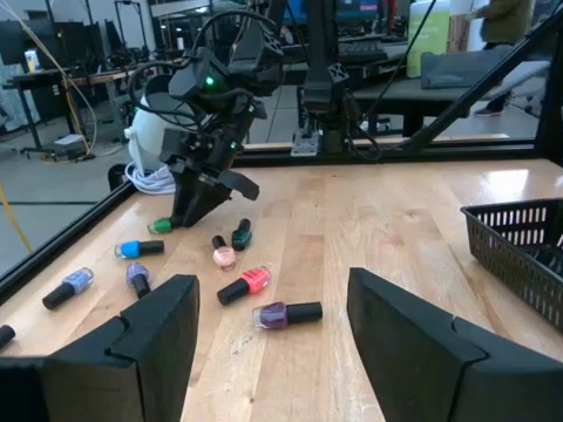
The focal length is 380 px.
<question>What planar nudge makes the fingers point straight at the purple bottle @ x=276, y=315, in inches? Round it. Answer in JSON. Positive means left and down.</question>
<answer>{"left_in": -1, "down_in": 6}</answer>
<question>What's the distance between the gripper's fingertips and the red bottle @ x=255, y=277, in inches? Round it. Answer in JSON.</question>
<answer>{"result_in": 11}</answer>
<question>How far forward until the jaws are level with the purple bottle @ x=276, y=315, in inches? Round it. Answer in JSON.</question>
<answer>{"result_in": 8}</answer>
